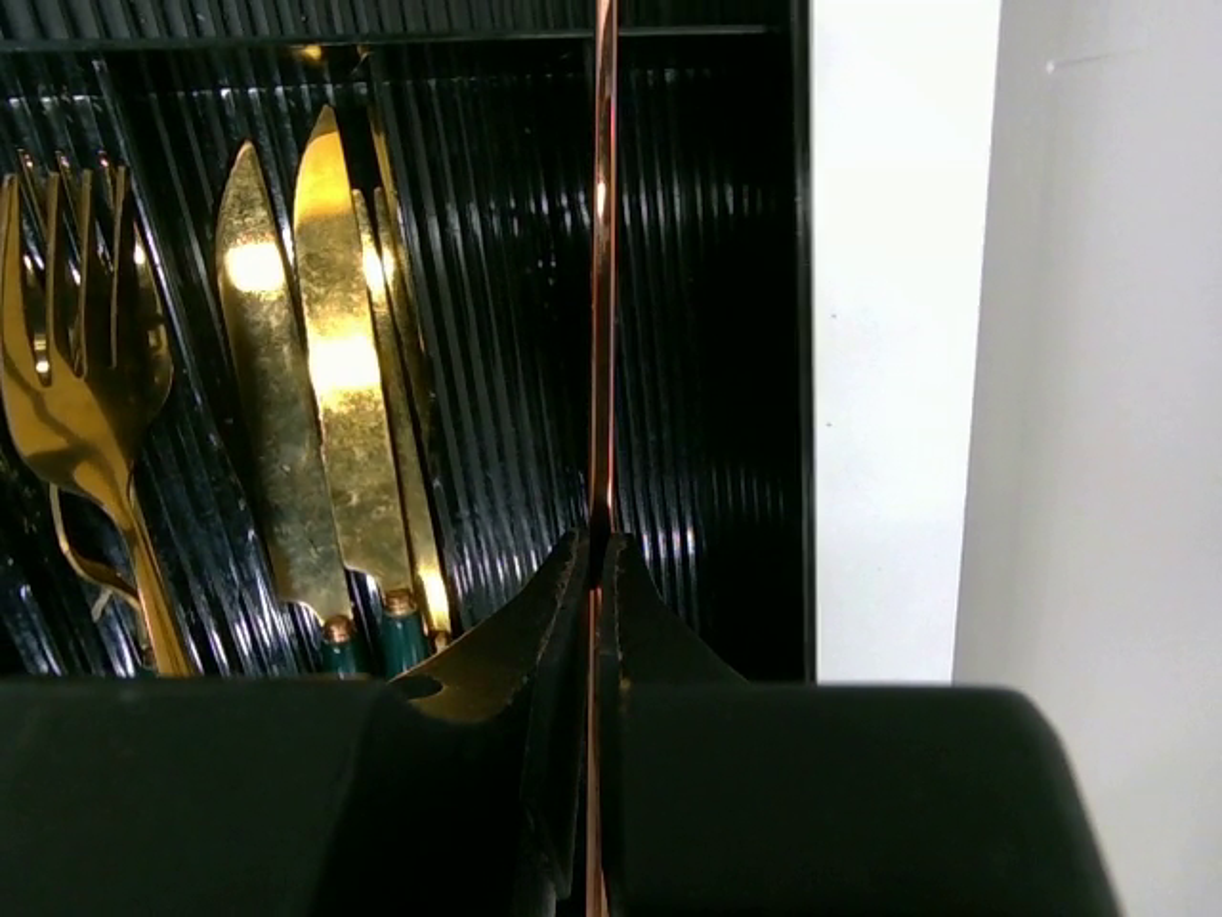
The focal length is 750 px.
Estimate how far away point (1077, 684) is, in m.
0.302
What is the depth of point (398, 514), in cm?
18.3
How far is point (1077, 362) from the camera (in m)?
0.270
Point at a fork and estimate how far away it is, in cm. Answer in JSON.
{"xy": [83, 392], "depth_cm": 14.4}
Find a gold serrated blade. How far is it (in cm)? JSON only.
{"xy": [256, 295], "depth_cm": 16.0}
